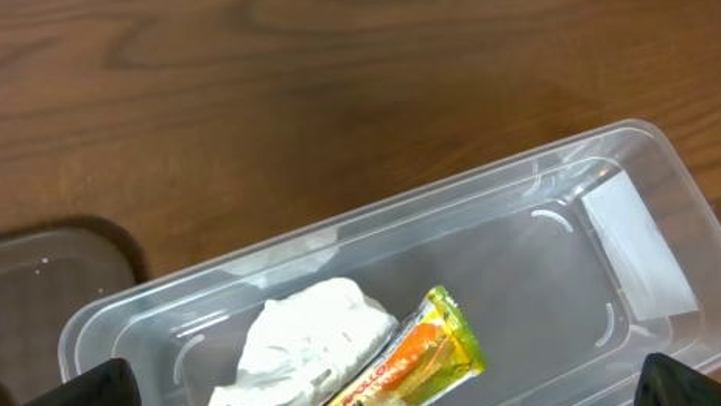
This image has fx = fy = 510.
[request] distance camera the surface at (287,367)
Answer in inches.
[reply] Around 11.4 in.
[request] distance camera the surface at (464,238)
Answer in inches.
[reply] Around 13.8 in.
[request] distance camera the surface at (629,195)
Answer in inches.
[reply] Around 11.9 in.
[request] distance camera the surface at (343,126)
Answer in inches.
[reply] Around 14.7 in.
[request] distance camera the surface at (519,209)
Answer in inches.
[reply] Around 13.9 in.
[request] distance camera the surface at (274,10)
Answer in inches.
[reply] Around 15.9 in.
